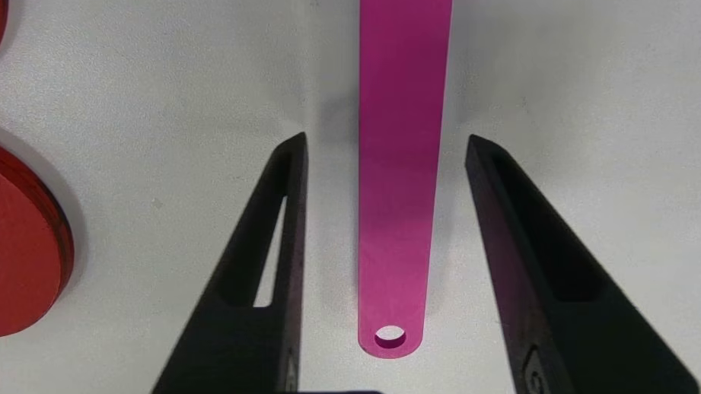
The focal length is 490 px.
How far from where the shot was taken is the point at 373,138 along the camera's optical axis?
12.0 cm

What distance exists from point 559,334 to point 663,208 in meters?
0.10

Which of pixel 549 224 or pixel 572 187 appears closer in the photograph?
pixel 549 224

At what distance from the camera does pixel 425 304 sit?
162 millimetres

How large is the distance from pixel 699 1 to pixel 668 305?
0.322 feet

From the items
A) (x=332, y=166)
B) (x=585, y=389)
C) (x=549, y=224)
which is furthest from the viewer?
(x=332, y=166)

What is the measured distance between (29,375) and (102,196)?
0.279ft

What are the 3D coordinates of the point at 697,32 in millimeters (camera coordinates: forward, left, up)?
(118, -86, 41)

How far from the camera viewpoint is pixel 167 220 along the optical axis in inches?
5.70

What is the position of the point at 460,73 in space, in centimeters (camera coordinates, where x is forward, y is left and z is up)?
(12.3, -2.8, 3.1)

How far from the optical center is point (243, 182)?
0.455 ft

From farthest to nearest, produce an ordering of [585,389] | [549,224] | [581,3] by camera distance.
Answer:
[581,3] > [549,224] > [585,389]

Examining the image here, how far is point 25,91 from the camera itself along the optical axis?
4.91 inches

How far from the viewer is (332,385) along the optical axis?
18.0 cm

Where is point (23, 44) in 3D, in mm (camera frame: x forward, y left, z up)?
(119, 81, 38)

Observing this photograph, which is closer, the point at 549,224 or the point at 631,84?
the point at 549,224

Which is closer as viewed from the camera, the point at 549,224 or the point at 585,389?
the point at 585,389

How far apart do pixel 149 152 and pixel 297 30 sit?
5.3 centimetres

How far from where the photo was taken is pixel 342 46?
0.12 meters

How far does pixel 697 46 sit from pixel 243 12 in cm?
11.3

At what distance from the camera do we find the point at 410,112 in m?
0.12

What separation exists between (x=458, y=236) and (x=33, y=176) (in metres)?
0.12

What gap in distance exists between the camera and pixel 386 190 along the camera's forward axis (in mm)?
127
